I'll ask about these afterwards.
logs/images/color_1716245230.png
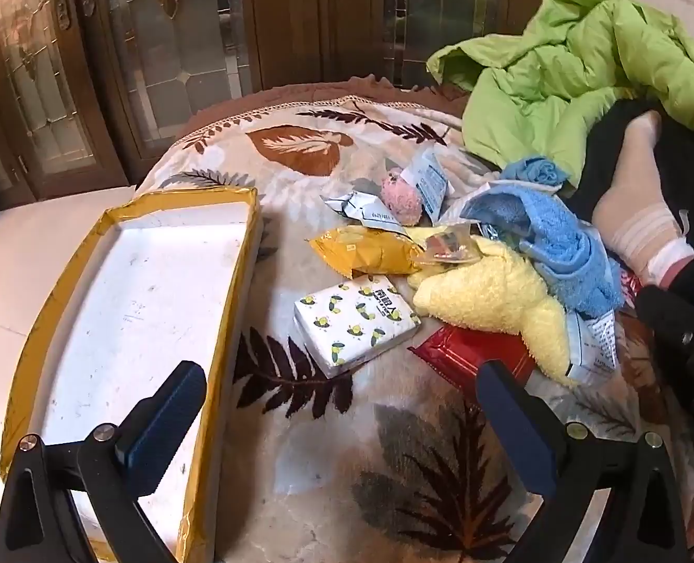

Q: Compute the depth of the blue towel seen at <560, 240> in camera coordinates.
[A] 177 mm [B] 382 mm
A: A
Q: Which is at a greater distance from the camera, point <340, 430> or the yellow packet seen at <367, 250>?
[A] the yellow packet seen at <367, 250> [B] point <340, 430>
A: A
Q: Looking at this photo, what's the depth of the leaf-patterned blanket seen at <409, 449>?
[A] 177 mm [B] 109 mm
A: A
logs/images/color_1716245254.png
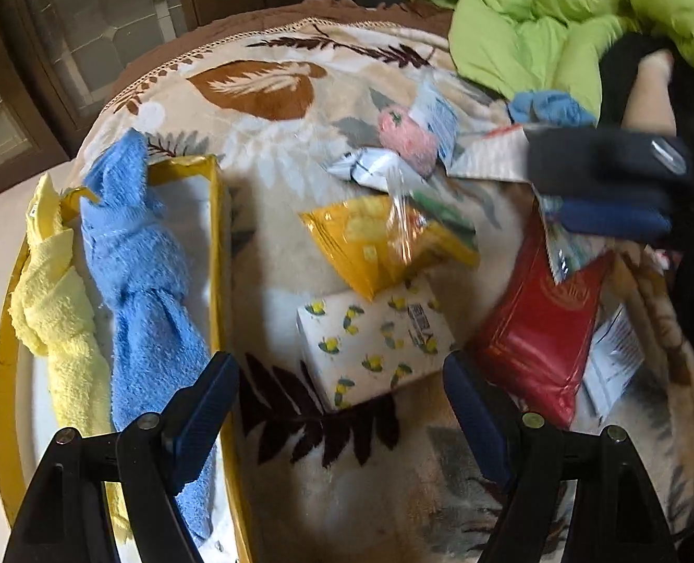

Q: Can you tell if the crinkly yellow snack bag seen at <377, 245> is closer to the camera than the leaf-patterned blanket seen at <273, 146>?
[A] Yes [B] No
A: A
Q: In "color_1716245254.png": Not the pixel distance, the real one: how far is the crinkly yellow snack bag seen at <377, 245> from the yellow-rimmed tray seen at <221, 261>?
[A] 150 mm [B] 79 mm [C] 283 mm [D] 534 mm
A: B
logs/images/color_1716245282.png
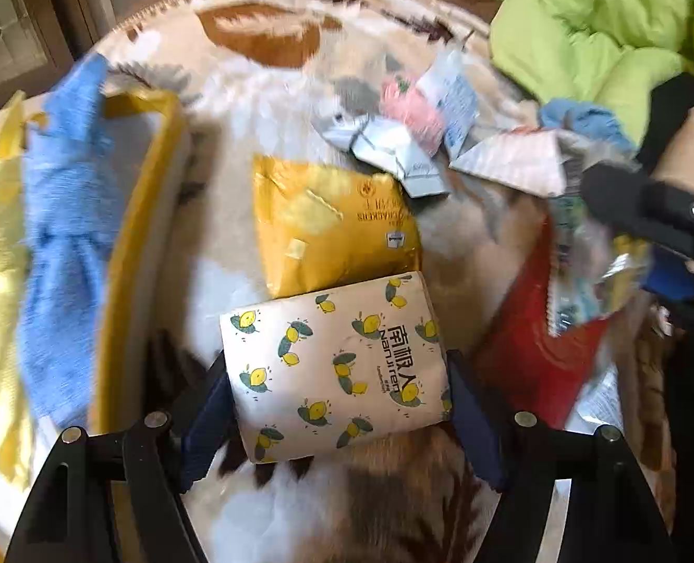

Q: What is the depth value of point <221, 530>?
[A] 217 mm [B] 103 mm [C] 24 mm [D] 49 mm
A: B
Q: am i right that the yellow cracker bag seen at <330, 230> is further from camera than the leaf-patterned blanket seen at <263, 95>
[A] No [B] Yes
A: A
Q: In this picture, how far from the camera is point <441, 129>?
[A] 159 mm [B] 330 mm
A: A
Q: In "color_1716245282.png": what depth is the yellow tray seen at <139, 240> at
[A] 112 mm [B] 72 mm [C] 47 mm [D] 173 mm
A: A
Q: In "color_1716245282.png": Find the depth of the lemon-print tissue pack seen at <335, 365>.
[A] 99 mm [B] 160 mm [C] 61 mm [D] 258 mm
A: A
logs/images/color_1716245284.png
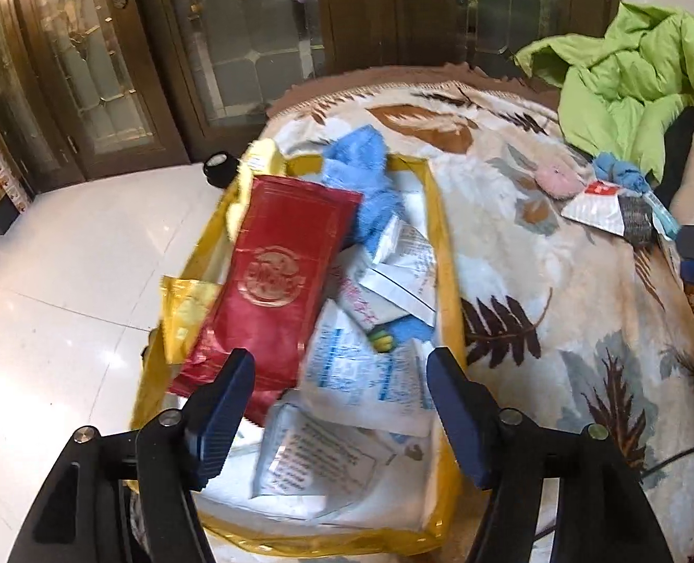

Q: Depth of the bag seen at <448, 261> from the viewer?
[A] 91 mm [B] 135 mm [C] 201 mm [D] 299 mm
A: C
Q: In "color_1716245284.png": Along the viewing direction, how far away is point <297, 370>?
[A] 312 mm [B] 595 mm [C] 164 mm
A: C
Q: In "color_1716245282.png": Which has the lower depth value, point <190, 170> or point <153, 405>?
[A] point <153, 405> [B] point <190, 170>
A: A
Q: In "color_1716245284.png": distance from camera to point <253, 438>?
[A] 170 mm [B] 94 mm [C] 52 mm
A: A
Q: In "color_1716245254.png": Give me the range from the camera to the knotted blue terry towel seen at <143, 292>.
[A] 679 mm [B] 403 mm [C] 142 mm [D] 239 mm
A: C
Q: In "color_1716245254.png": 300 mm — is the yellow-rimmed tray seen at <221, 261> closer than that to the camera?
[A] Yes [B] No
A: A
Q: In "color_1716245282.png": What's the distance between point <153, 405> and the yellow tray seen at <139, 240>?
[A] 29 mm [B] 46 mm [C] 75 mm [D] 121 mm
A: C
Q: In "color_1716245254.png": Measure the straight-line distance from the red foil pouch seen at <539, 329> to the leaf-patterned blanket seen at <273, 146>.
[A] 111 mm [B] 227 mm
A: B
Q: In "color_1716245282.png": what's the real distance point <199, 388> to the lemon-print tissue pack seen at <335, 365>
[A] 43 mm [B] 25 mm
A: A
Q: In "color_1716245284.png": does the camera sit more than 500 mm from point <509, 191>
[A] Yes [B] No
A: B
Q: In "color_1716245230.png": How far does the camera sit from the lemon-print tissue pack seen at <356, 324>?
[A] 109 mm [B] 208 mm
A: B
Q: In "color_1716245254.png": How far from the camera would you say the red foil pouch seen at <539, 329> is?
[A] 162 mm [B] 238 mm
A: A
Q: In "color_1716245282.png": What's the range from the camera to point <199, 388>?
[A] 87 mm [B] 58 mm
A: A
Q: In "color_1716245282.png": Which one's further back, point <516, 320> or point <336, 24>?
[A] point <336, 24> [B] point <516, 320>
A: A
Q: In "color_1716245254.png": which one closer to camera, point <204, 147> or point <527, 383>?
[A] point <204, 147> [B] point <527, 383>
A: B
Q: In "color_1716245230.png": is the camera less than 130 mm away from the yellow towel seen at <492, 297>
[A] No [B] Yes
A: A
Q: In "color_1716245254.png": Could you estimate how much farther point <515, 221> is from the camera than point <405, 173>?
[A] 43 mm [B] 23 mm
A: A
